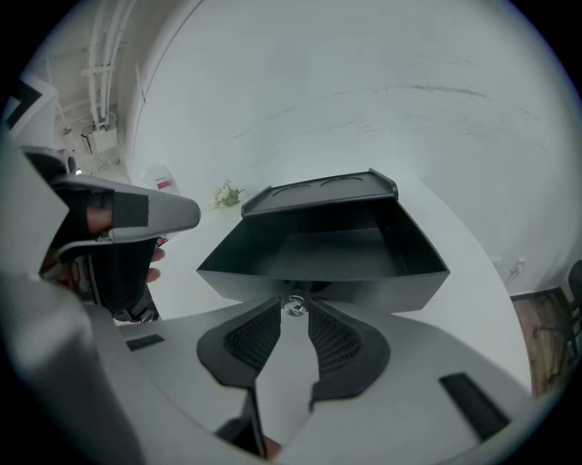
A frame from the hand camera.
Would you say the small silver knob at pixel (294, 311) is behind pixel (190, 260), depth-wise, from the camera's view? No
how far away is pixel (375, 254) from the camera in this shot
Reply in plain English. In this image, the depth of pixel (375, 254) is roughly 15.7 cm.
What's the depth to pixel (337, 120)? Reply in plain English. From the viewpoint of this photo, pixel (337, 120) is 36.1 cm away.
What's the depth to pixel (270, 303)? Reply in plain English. The depth of pixel (270, 303) is 8.8 cm.
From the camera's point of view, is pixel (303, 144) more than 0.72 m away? No
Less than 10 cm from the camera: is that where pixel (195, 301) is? No
